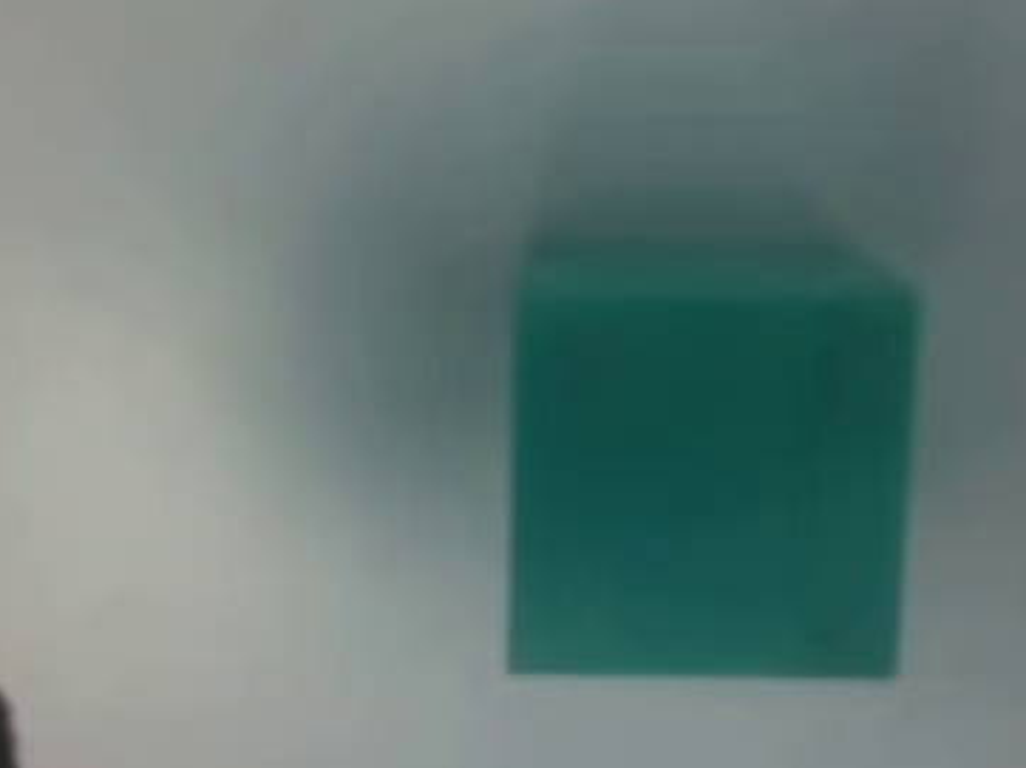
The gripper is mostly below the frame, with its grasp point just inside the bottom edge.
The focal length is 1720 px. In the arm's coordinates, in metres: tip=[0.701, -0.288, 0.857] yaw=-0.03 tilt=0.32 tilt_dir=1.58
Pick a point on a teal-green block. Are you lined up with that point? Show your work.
Teal-green block: at (712, 460)
Going straight down, the gripper lands at: (587, 497)
Error right in the picture ≈ 0.012 m
Error up in the picture ≈ 0.010 m
Picture right, in the arm's axes = (cos(yaw), sin(yaw)) = (cos(-0.03), sin(-0.03)) = (1.000, -0.030)
Picture up, in the arm's axes = (-sin(yaw), cos(yaw)) = (0.030, 1.000)
Move = error right × picture right + error up × picture up = 0.012 × (1.000, -0.030) + 0.010 × (0.030, 1.000) = (0.012, 0.010) m
Target = tip + move = (0.701, -0.288) + (0.012, 0.010) = (0.713, -0.278) m
Distance to move = √(0.012² + 0.010²) = 0.016 m
Lined up (within 0.02 m)? 0.016 < 0.02, so yes
